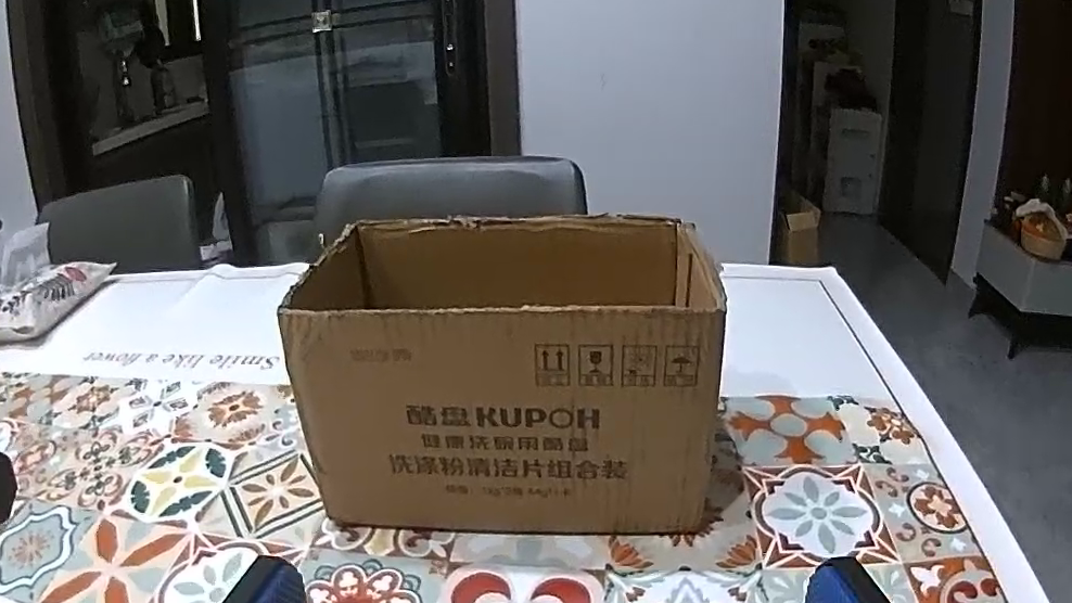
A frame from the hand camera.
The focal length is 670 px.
Prompt: Which is closer: the tiled cloth, the cardboard box near (482,373)?
A: the cardboard box
B: the tiled cloth
Response: A

Prompt: The cardboard box near (482,373) — how wide is it in reality?
A: 130 mm
B: 230 mm
C: 42 mm
D: 74 mm
Response: B

Prompt: Straight-line distance, the tiled cloth near (151,491) to the cardboard box near (482,373)?
A: 558 mm
B: 298 mm
C: 159 mm
Response: B

